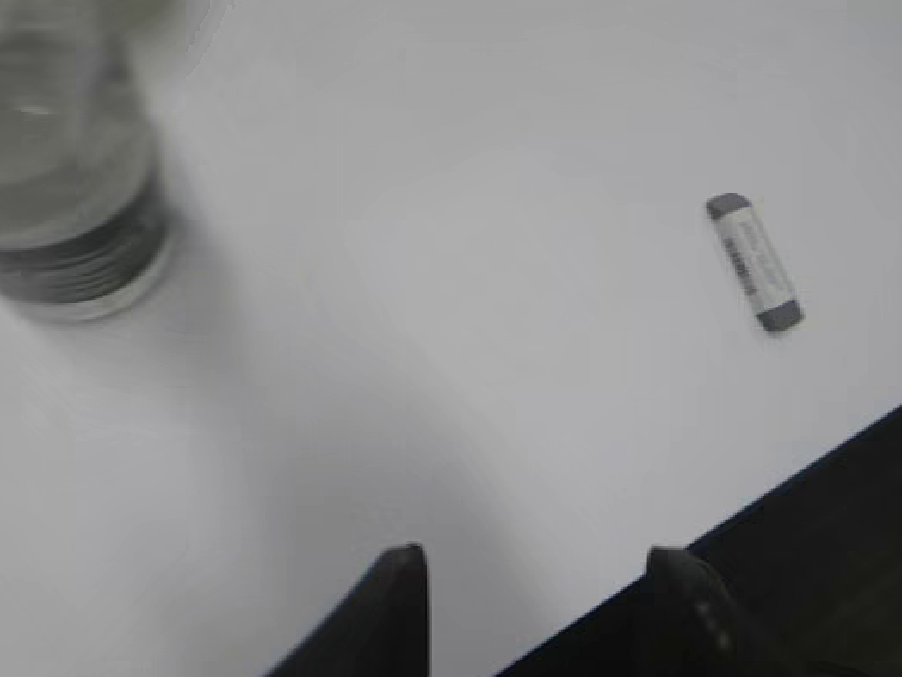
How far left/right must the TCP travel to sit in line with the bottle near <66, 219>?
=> Left by 4in.
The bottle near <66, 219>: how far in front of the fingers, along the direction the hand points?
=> 4in.
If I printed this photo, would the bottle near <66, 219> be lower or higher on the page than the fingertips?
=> Higher.
